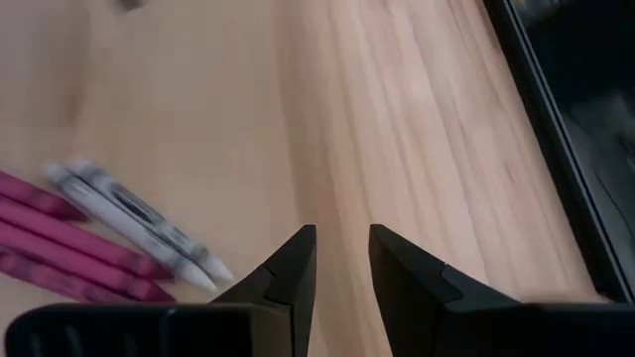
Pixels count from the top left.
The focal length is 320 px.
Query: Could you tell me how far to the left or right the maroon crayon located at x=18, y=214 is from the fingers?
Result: Left 13.3 cm
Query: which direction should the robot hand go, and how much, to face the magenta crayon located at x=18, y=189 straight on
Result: Left 13.5 cm; up 0.5 cm
